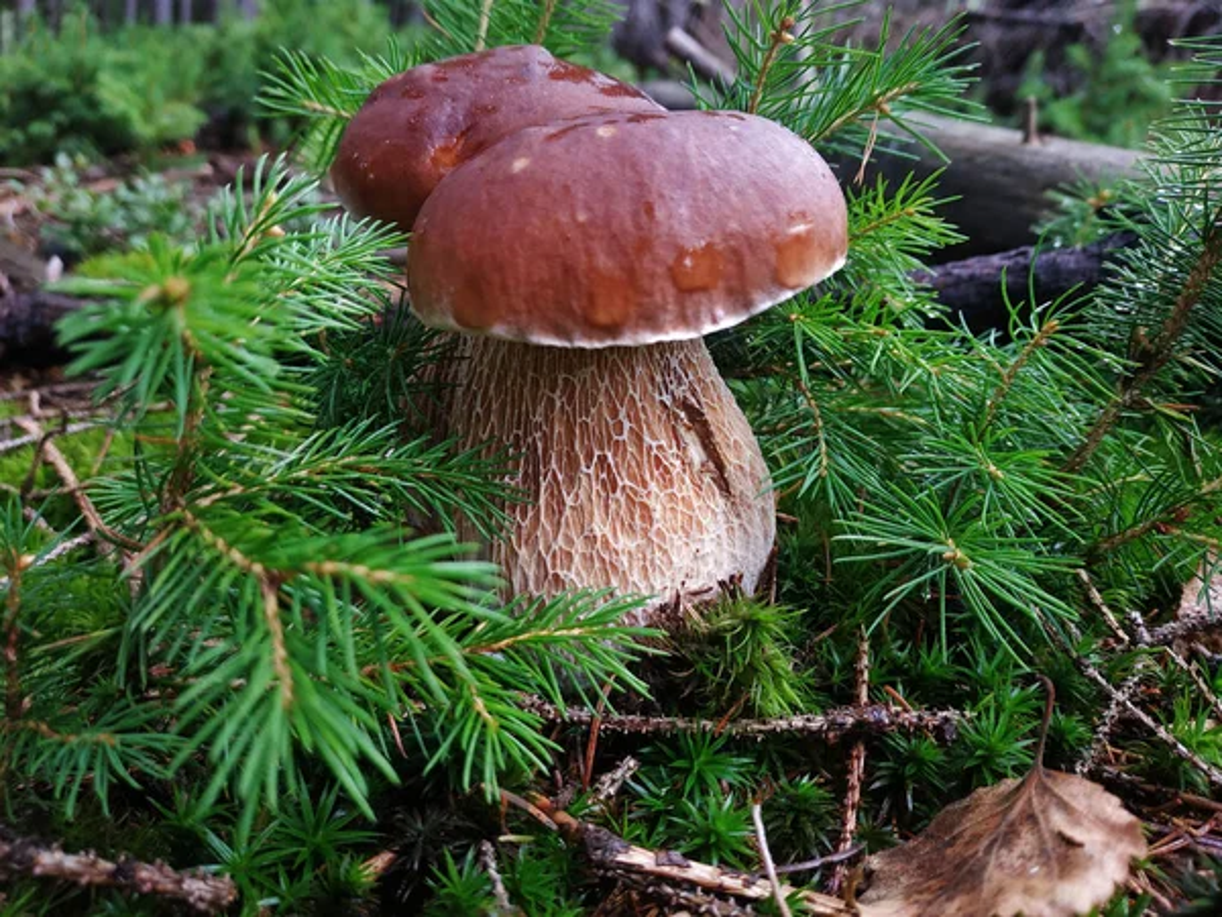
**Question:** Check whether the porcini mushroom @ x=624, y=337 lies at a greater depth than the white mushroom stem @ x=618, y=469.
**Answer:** no

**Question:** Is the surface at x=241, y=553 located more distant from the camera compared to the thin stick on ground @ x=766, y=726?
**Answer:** no

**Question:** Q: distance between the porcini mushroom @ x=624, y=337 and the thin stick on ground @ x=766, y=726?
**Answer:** Around 3.5 inches, point to point.

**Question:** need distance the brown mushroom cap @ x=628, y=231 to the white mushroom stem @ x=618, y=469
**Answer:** approx 2.5 inches

